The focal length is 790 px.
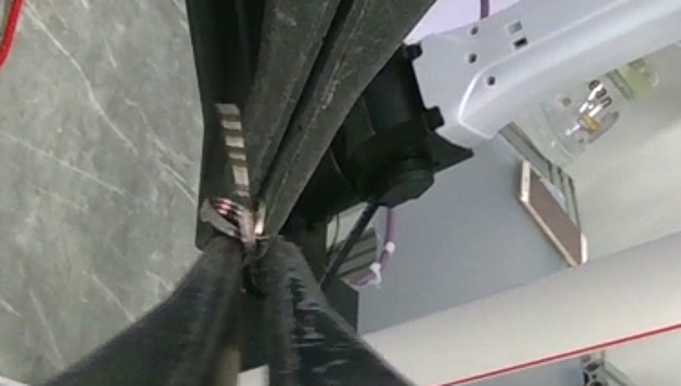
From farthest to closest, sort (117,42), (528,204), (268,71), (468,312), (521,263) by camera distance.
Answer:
(528,204) → (521,263) → (117,42) → (468,312) → (268,71)

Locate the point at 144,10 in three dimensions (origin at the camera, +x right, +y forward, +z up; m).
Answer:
(-0.139, 0.545, 0.130)

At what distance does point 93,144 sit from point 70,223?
5.7cm

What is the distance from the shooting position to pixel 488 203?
869 millimetres

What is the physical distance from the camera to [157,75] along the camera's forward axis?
0.530m

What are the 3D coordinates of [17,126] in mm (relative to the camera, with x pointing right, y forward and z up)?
(-180, 424, 37)

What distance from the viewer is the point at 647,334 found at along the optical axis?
0.731 feet

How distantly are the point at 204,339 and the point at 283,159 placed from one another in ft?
0.216

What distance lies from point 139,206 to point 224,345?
15.58 inches

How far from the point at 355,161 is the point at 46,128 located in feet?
0.639

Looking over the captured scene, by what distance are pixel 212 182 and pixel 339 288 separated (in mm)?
443

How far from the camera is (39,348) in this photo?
0.385 m

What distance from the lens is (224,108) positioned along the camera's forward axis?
0.515ft

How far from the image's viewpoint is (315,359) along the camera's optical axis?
0.088 m

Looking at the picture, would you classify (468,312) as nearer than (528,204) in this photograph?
Yes

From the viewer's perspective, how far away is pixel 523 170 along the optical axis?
97.4cm

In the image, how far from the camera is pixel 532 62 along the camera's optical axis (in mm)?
451

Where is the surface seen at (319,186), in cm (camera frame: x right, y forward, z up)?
(-1.6, 54.8, 0.5)

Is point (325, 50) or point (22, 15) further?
point (22, 15)

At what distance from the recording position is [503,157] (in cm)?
95.2

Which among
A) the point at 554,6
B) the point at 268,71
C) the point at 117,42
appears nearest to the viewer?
the point at 268,71

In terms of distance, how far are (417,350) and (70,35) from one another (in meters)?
0.330

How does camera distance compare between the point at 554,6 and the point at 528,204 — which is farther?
the point at 528,204
